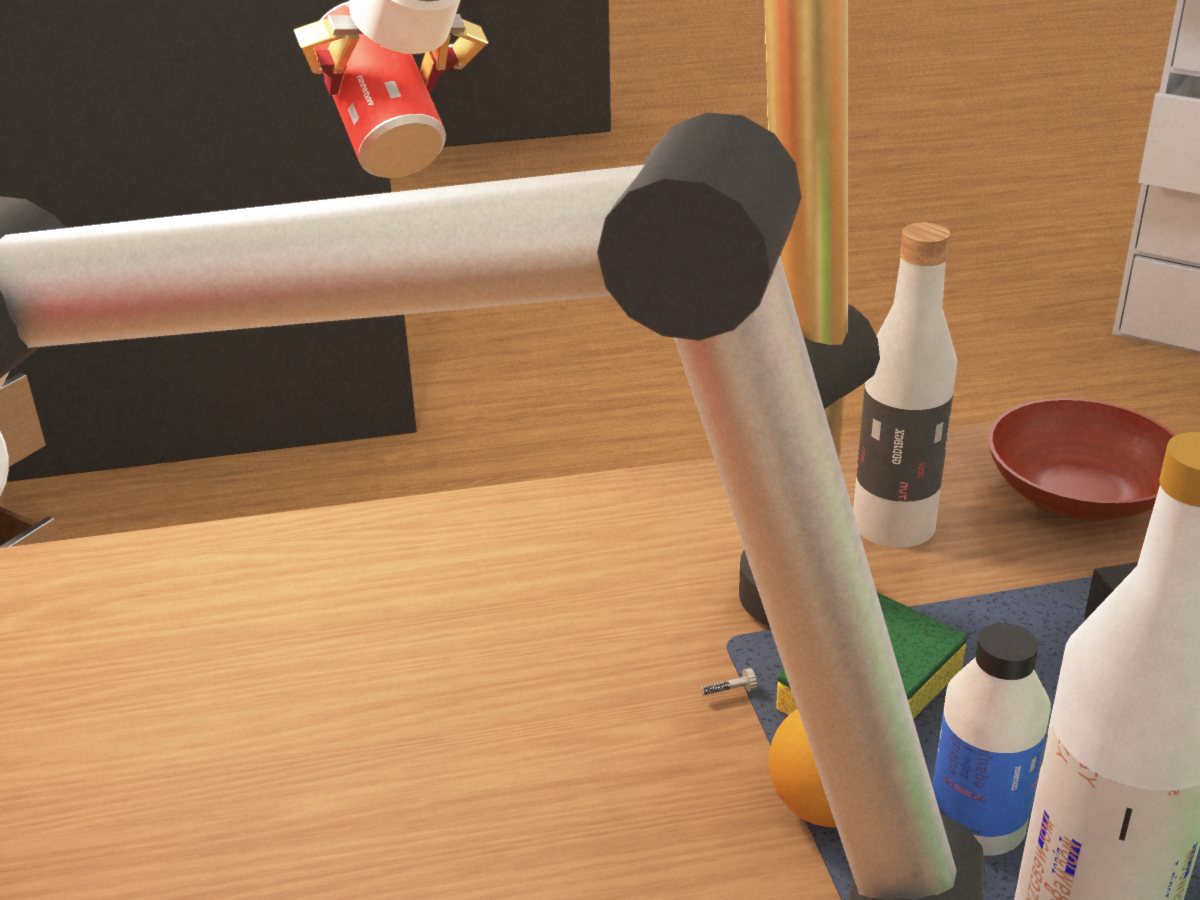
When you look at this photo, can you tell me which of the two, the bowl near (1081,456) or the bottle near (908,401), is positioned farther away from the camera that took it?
The bowl.

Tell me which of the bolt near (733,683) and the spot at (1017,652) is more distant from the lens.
The bolt near (733,683).

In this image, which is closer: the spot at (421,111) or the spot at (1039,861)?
The spot at (1039,861).

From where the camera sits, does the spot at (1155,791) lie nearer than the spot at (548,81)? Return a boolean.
True

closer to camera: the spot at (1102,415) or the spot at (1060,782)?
The spot at (1060,782).

